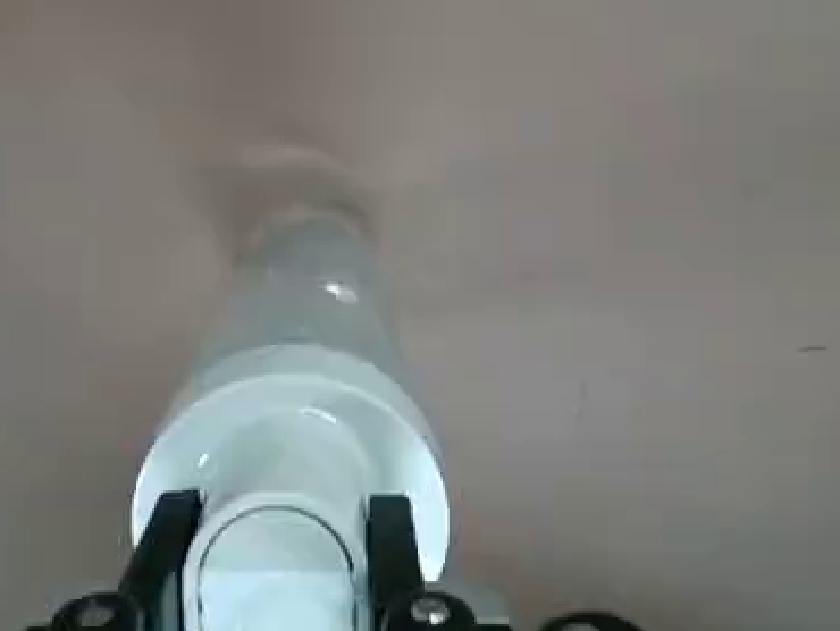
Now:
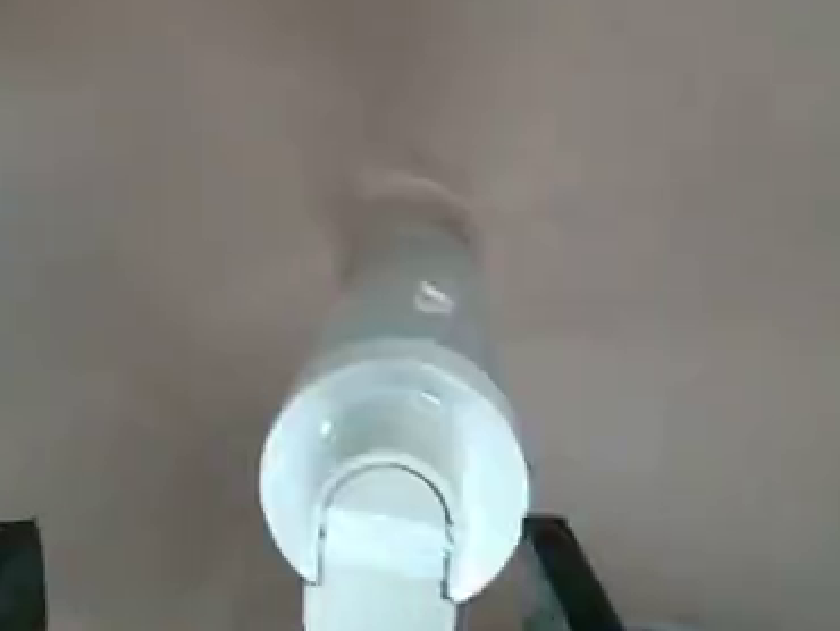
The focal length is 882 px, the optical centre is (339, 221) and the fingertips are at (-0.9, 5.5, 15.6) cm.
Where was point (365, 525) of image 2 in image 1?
[250, 587]
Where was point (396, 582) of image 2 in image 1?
out of view
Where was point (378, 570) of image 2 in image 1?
out of view
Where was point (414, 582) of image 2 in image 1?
out of view
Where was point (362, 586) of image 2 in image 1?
out of view
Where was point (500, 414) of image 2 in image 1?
[405, 421]
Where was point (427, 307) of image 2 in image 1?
[316, 303]
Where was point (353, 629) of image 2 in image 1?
out of view
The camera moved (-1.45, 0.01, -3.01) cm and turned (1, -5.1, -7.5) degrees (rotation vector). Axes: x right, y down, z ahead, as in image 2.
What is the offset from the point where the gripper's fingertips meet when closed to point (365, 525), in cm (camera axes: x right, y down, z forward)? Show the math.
In image 1: (250, 587)
Lens distortion: small
Corrected for the turn = (250, 587) rotated by (-1, 5.1, 7.5) degrees = (280, 593)
Disparity in x = 280 − 365 = -85 px
Pixels from centre = 280 − 339 = -59 px
Depth = (focal length × move right − pixels from centre × move ahead) ÷ disparity = (882 × (-1.45) − (-59) × (-3.01)) ÷ (-85) = (-1278.9 − 177.59) ÷ (-85) = -1456.49 ÷ (-85) = 17.1 cm
Right of the camera = (x − centre x) × depth ÷ focal length = (365 − 339) × 17.1 ÷ 882 = 0.5 cm
Down from the camera = (y − centre y) × depth ÷ focal length = (525 − 221) × 17.1 ÷ 882 = 5.9 cm
From the fingertips = (right, down, depth) − fingertips = (0.5, 5.9, 17.1) − (-0.9, 5.5, 15.6) = (1.4, 0.4, 1.5) cm
Would closing now pinch that exact spot? no
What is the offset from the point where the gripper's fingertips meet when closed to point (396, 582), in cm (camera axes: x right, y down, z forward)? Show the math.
In image 1: out of view, so can't triangulate
Depth ≈ 16.4 cm
Right of the camera = (x − centre x) × depth ÷ focal length = (396 − 339) × 16.4 ÷ 882 = 1.1 cm
Down from the camera = (y − centre y) × depth ÷ focal length = (582 − 221) × 16.4 ÷ 882 = 6.7 cm
From the fingertips = (right, down, depth) − fingertips = (1.1, 6.7, 16.4) − (-0.9, 5.5, 15.6) = (2.0, 1.2, 0.8) cm
Would closing now pinch that exact spot? maybe
